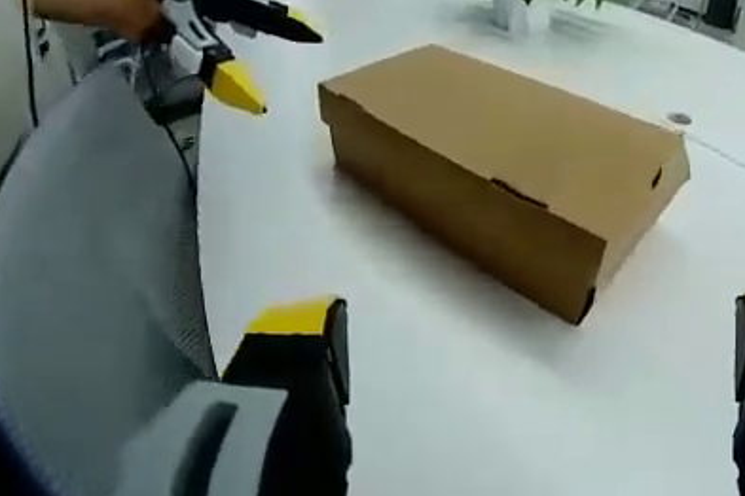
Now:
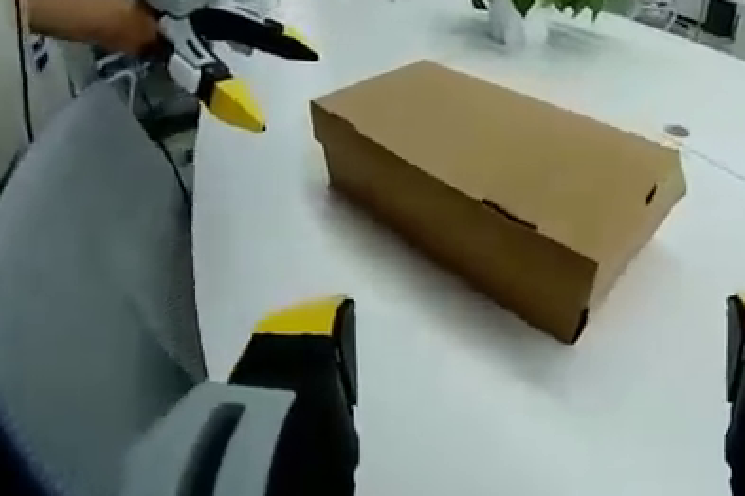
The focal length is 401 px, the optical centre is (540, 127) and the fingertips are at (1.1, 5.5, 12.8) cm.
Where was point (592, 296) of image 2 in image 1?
[599, 275]
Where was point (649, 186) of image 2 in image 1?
[654, 170]
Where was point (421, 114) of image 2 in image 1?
[430, 97]
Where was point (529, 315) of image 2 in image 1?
[537, 296]
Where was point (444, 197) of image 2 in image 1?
[453, 178]
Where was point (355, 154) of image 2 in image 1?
[363, 137]
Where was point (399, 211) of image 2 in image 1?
[407, 193]
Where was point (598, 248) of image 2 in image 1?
[606, 228]
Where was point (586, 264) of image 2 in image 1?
[595, 242]
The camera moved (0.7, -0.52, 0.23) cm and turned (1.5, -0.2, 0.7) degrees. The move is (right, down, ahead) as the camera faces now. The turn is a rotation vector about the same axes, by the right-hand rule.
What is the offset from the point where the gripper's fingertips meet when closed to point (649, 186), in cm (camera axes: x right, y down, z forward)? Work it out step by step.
Same point in image 1: (654, 170)
Lens distortion: small
With the camera's turn undone = (654, 170) rotated by (-1.5, 0.2, -0.7) degrees = (656, 179)
Shift in x = 656 - 649 = 7 px, too small to triangulate
Depth ≈ 26.3 cm
Right of the camera ≈ 7.4 cm
Down from the camera ≈ 4.0 cm
Offset = (right, down, depth) - fingertips = (7.4, 4.0, 26.3) - (1.1, 5.5, 12.8) = (6.3, -1.5, 13.5) cm
Between the fingers? no
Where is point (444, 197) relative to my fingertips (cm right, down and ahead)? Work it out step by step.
Same point in image 1: (453, 178)
Lens distortion: too large to triangulate
Depth ≈ 25.3 cm
Right of the camera ≈ -6.3 cm
Down from the camera ≈ 4.6 cm
Offset = (right, down, depth) - fingertips = (-6.3, 4.6, 25.3) - (1.1, 5.5, 12.8) = (-7.4, -0.9, 12.5) cm
Between the fingers? no
